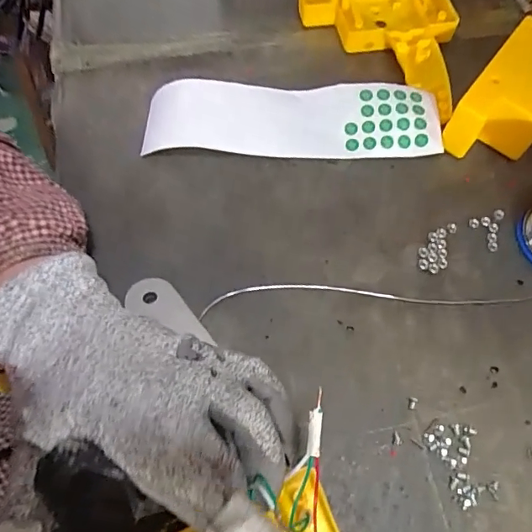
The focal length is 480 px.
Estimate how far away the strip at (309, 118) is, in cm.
35.9
